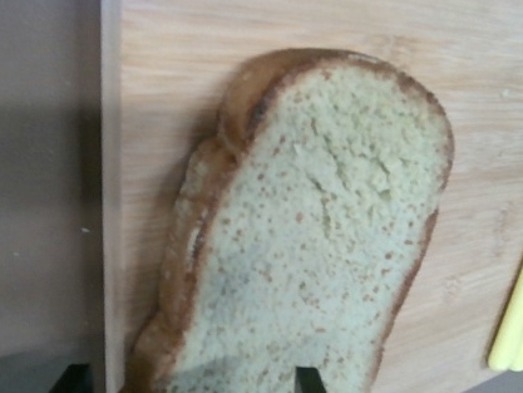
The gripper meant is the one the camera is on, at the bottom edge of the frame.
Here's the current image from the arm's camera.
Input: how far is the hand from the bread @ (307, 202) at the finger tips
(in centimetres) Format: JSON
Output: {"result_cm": 7.3}
